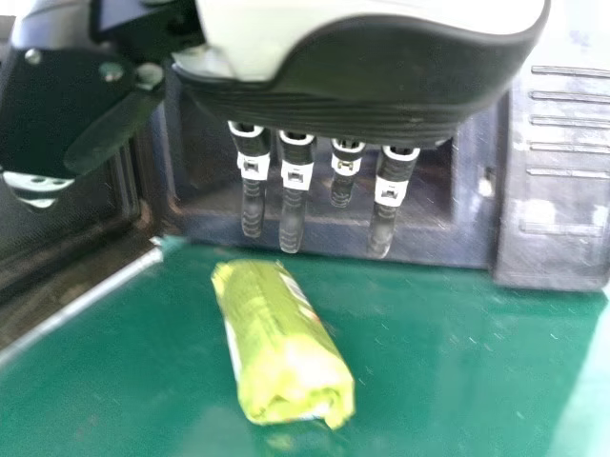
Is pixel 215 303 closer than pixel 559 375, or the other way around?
pixel 559 375

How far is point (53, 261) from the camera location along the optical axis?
0.763 feet

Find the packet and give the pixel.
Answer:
(281, 344)

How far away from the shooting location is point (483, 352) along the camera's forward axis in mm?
195

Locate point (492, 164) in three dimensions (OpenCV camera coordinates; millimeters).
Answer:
(140, -34, 259)

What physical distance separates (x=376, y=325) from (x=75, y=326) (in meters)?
0.241

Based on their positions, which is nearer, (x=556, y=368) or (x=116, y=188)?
(x=556, y=368)

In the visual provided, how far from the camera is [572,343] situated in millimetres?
186

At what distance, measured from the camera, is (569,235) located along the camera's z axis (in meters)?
0.221

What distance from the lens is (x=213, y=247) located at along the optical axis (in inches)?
15.06

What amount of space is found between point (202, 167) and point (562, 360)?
0.421 m

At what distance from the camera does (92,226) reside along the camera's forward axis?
283 mm

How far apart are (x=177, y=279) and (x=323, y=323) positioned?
0.515ft

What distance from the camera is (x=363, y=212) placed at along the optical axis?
328 millimetres

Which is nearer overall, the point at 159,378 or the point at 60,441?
the point at 60,441

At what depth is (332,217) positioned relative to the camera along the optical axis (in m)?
0.329

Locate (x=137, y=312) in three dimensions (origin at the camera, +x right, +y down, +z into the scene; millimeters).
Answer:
(-150, 89, 257)

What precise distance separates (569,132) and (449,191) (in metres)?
0.115
